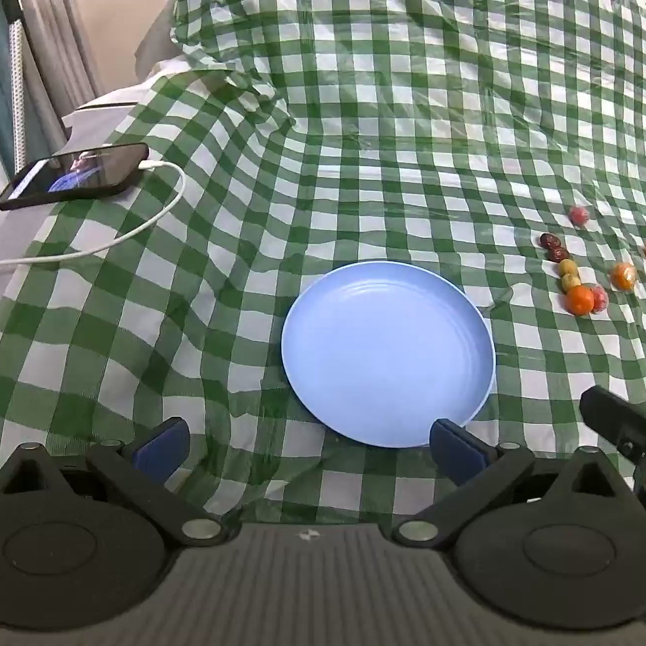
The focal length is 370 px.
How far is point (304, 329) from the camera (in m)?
0.353
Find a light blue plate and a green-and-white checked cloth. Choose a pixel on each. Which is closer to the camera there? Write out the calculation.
Light blue plate: pixel (387, 348), depth ≈ 34.9 cm
Green-and-white checked cloth: pixel (435, 135), depth ≈ 52.8 cm
Depths: 34.9 < 52.8
Closer: light blue plate
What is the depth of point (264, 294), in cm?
38.4
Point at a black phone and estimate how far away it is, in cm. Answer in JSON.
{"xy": [103, 171], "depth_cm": 27.2}
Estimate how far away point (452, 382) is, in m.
0.324
